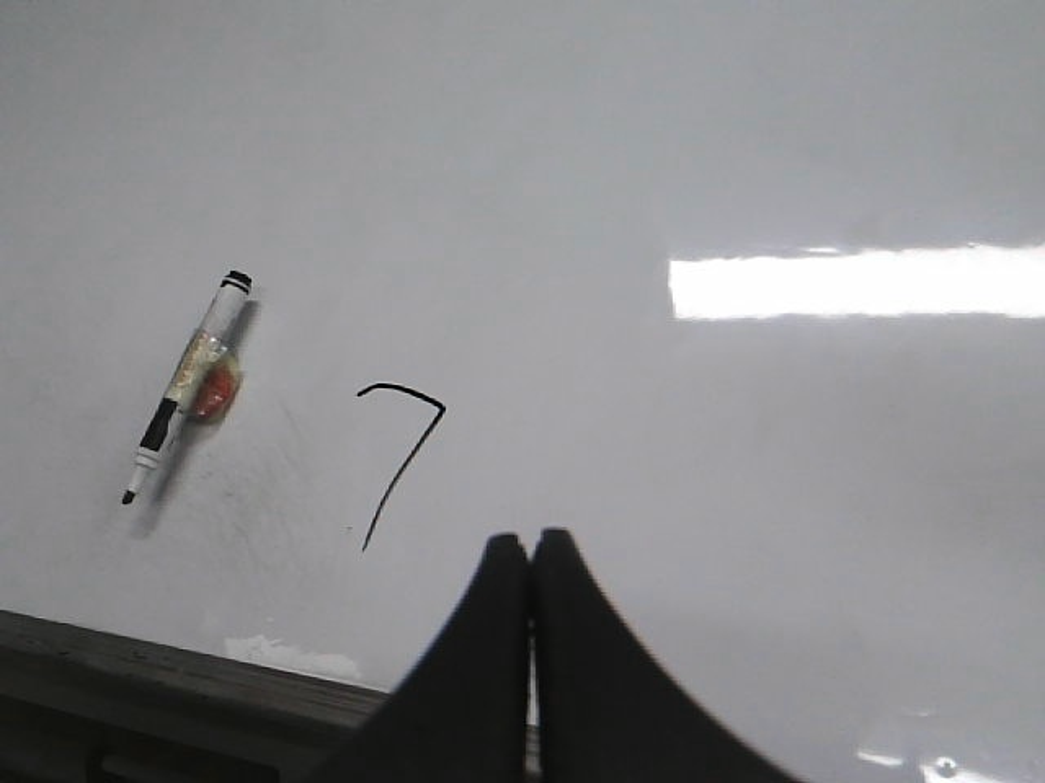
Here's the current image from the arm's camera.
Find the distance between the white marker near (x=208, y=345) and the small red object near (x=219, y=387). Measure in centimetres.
2.4 centimetres.
